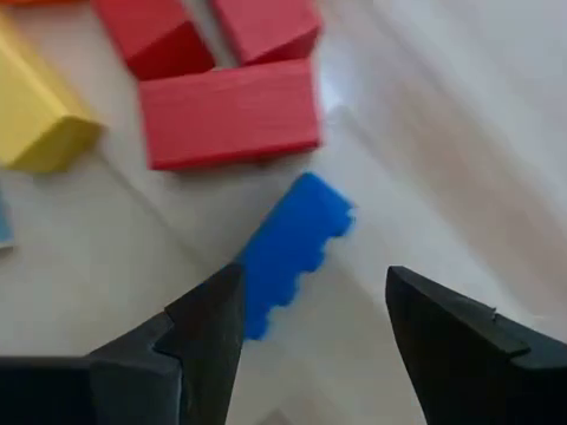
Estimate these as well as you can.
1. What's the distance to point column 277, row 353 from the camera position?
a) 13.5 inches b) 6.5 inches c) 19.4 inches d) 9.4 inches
b
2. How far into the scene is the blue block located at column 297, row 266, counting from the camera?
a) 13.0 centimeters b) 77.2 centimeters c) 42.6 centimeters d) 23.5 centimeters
a
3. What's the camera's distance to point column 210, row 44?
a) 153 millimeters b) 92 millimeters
a
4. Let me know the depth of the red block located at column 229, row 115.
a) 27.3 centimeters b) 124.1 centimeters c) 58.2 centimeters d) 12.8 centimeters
d
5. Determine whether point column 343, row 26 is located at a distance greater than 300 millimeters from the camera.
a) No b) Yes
a
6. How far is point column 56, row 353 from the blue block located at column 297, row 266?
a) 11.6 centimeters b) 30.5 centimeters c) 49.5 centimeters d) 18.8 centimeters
a
